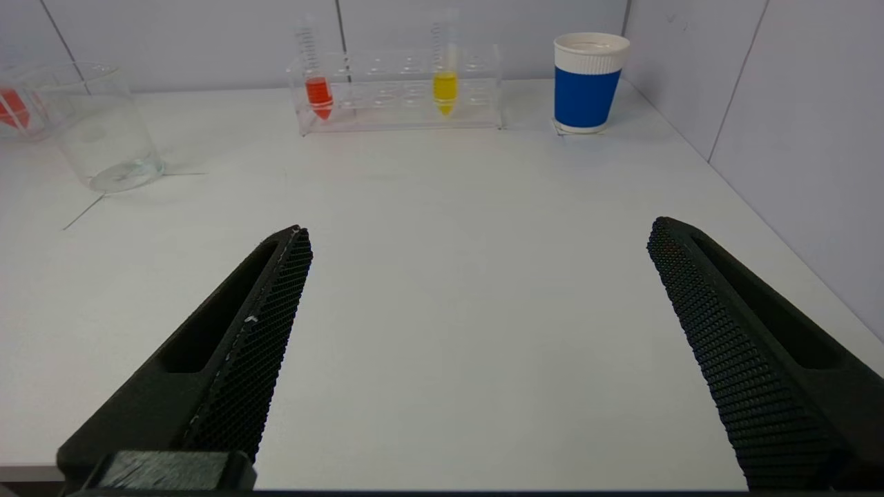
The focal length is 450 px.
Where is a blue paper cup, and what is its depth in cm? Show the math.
Location: (590, 52)
Edge pixels: (591, 32), (591, 132)
Size in the image = 132 - 32 = 100 px
Real size ~ 10.7 cm
Depth = focal length * real size / size in the image = 450 * 10.7 / 100 = 48.1 cm
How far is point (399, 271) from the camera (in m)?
0.328
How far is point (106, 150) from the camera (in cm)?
41.6
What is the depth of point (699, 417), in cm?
22.9
